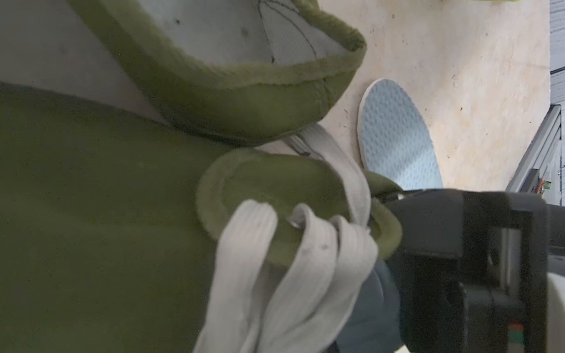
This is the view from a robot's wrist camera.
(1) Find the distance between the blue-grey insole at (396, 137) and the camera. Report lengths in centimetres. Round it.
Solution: 23
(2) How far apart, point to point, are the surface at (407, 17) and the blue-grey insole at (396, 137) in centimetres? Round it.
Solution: 9
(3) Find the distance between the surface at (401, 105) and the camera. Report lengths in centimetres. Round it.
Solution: 23
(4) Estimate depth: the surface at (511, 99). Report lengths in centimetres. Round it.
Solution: 40
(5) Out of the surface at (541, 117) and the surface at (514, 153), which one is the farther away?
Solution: surface at (541, 117)
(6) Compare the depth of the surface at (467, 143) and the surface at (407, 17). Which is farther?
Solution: surface at (467, 143)
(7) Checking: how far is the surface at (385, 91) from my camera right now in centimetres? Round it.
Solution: 21
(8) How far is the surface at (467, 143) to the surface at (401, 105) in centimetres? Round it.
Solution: 15
